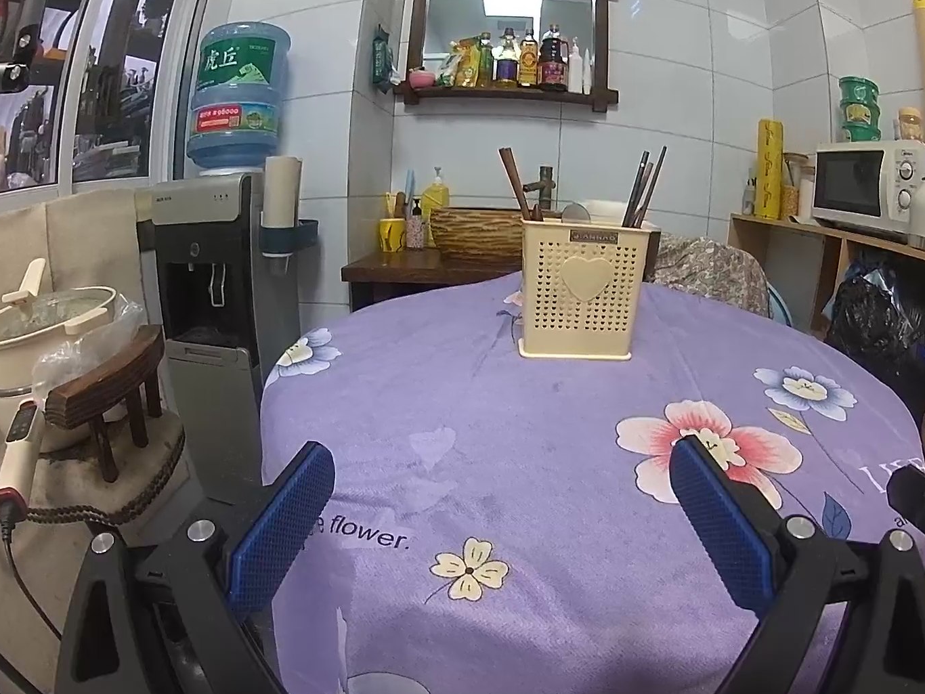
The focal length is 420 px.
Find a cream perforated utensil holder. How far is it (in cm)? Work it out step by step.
Location: (582, 273)
Edges: (582, 358), (586, 223)
Size in pixels = sqrt((586 - 582)^2 + (358 - 223)^2) = 135 px
Physical size: about 15.4 cm
Distance = focal length * physical size / size in pixels = 420 * 15.4 / 135 = 47.9 cm
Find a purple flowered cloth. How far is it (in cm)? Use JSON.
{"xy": [503, 573], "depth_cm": 18.7}
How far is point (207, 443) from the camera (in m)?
0.925
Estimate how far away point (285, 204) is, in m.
0.828
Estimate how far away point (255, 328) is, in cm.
87.4
